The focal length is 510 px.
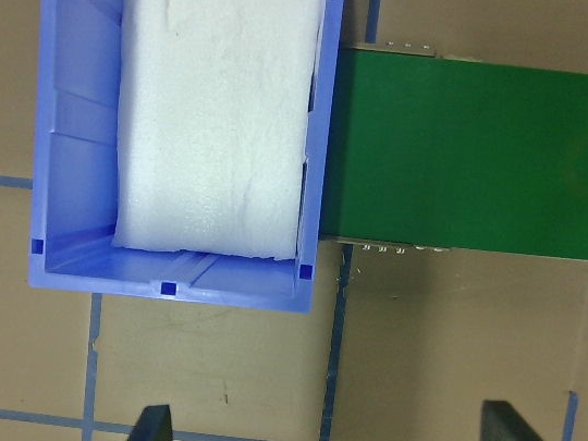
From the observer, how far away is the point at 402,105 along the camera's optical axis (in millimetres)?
423

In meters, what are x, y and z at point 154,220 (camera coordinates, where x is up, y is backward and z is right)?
(0.000, -0.464, -0.128)

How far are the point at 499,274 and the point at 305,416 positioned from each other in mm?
240

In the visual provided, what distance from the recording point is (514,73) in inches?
16.59

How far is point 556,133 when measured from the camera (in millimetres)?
423

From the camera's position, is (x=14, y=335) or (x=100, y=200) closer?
(x=100, y=200)

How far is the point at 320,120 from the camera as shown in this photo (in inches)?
13.98

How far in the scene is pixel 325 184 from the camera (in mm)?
426

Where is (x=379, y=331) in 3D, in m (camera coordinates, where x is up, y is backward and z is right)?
(-0.111, -0.506, 0.085)

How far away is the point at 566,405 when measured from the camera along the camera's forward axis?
1.676ft

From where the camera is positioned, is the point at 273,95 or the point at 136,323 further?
the point at 136,323

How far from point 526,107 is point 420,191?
0.361 feet

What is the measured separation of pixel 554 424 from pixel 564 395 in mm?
31

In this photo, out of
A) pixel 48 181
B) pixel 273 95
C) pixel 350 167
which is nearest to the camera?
pixel 48 181

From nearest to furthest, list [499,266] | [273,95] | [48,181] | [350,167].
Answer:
1. [48,181]
2. [350,167]
3. [273,95]
4. [499,266]

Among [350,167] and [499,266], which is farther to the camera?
[499,266]

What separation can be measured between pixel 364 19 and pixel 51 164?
0.301 metres

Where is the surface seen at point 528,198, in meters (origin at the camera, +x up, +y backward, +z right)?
(0.018, -0.426, 0.196)

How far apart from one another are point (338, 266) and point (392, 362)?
4.41 inches

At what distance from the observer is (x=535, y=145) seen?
424 mm

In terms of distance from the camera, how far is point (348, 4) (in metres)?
0.474

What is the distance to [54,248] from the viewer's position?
0.377 meters

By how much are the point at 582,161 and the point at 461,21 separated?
0.548 feet
